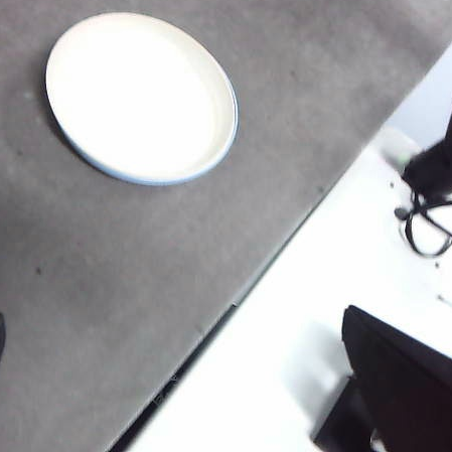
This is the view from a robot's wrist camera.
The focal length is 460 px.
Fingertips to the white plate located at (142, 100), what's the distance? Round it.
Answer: about 0.42 meters
